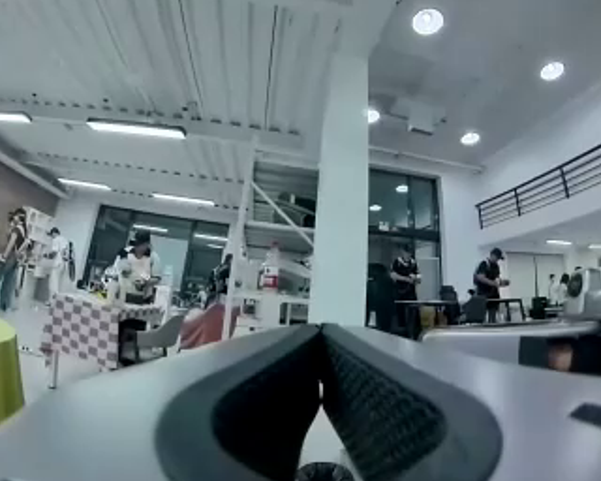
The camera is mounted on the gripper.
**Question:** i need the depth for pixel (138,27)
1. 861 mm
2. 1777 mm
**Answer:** 2

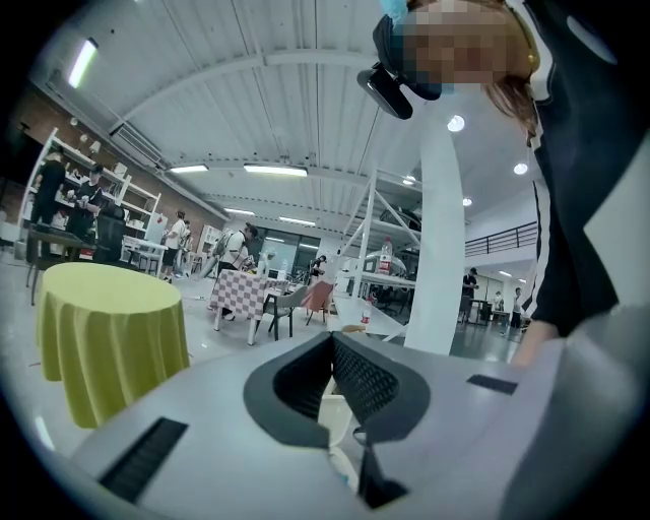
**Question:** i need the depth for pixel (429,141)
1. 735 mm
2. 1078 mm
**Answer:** 2

